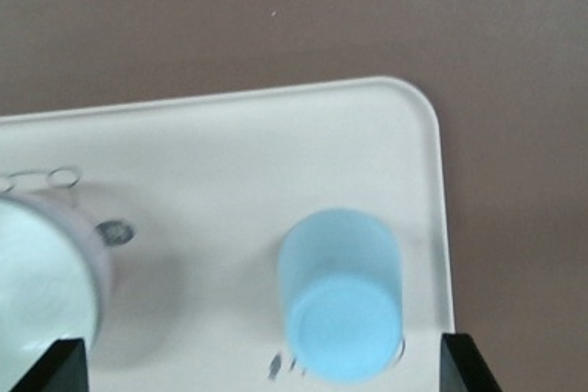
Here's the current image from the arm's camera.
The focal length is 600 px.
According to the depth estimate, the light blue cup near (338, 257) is 29.8 cm from the camera.
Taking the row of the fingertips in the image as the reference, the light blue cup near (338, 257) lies above it.
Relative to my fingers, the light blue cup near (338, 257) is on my right.
